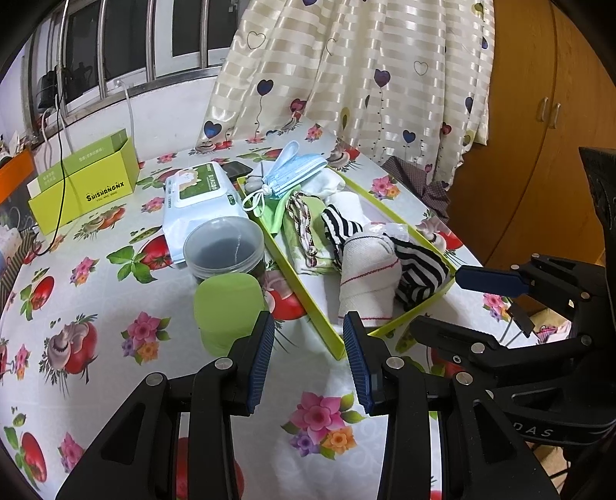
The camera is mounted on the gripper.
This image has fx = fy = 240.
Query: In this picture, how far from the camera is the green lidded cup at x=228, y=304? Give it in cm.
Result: 14 cm
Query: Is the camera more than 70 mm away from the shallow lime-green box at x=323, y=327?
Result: yep
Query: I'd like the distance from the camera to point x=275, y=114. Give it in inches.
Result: 21 in
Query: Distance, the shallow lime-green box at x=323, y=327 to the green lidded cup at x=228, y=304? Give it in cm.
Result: 8 cm
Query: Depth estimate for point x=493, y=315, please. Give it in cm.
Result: 21 cm
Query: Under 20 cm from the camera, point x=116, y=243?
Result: nope
